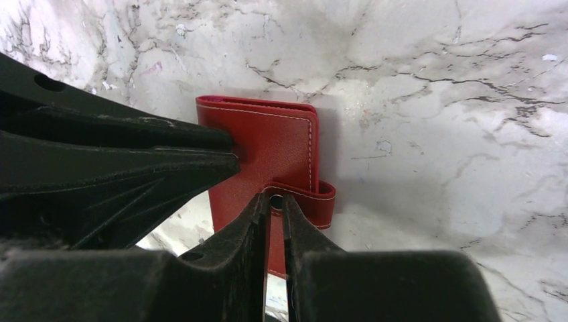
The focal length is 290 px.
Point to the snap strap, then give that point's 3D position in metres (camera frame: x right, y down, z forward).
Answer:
(315, 200), at (0.015, 0.019, 0.147)

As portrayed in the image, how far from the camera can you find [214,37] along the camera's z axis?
0.511 ft

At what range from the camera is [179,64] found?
0.579 ft

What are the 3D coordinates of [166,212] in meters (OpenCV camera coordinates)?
(-0.059, 0.025, 0.144)

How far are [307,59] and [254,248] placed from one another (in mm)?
89

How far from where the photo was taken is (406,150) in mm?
129

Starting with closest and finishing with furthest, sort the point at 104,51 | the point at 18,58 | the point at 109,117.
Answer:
the point at 109,117
the point at 104,51
the point at 18,58

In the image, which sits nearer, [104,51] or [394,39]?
[394,39]

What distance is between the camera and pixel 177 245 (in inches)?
10.63

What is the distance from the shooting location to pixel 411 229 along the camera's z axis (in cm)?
14.3

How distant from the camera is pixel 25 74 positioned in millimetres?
104

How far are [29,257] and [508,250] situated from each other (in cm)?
15.7

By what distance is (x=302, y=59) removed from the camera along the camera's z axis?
0.136 metres

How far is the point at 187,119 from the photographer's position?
7.59 inches

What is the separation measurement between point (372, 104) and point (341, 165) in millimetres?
35

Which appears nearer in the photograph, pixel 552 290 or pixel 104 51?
pixel 552 290

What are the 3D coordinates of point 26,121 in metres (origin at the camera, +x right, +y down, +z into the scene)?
(-0.093, -0.015, 0.103)

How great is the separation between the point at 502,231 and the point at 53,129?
185mm
